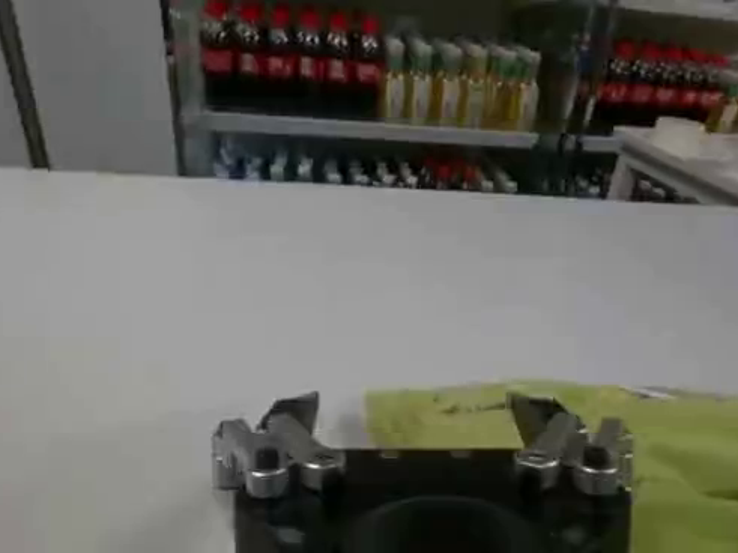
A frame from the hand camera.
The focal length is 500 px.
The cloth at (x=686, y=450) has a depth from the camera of 0.235 m.
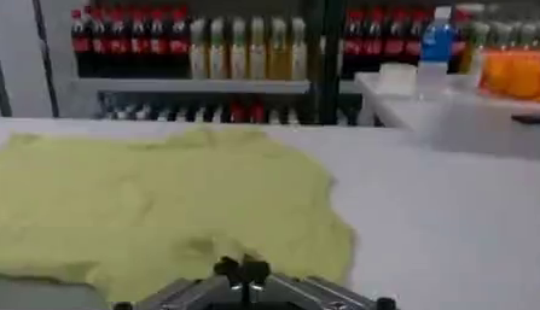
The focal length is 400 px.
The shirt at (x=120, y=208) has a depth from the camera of 0.442 m.
